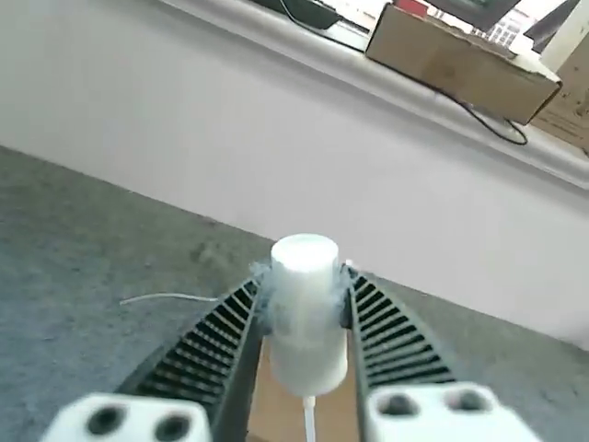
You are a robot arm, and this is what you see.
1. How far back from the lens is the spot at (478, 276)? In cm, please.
~58 cm
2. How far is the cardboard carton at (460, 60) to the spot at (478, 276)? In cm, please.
~31 cm
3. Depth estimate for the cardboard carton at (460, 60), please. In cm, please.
~39 cm
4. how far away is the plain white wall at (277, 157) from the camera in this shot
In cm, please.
~49 cm
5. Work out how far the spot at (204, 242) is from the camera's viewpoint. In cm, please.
~50 cm
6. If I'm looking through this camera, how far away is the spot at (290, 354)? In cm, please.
~12 cm
